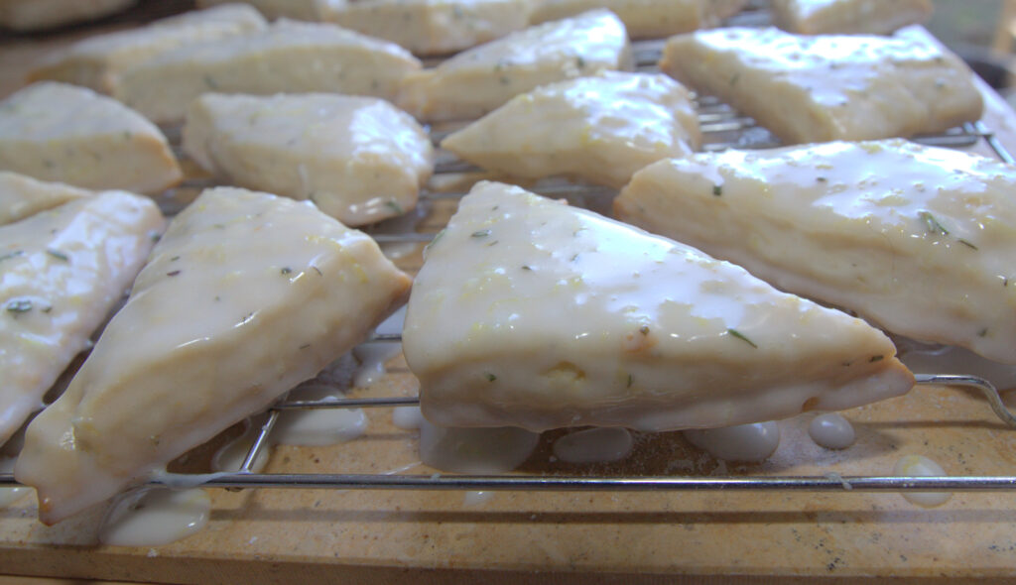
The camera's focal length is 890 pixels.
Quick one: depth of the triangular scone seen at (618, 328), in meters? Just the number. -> 0.161
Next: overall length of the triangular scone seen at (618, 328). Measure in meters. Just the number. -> 0.095
